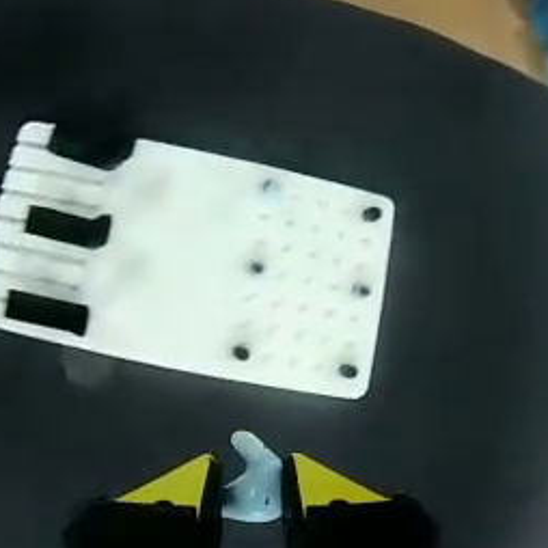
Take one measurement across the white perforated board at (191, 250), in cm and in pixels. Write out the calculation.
Physical size ≈ 15.7 cm
Edge pixels: (167, 367), (212, 154)
Size in the image = √((212 − 167)² + (367 − 154)²) = 218 px
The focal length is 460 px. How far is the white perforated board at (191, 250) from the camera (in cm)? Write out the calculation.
Distance = focal length × physical size / size in the image = 460 × 15.7 / 218 = 33.1 cm
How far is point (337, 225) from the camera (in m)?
0.339
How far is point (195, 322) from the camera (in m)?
0.315
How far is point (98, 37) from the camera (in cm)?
31.9
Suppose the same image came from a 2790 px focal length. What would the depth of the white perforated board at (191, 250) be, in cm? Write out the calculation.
Distance = focal length × physical size / size in the image = 2790 × 15.7 / 218 = 200.9 cm
